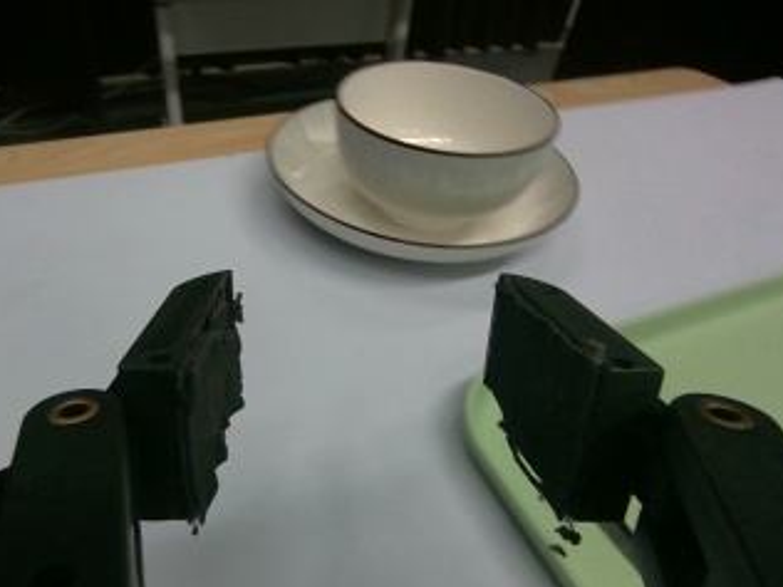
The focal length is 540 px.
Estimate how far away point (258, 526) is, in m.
0.18
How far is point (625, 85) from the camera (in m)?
0.58
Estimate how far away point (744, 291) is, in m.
0.27
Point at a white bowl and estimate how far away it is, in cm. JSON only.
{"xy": [447, 130], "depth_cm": 32.5}
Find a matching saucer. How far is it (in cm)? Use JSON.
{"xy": [320, 191], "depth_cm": 32.9}
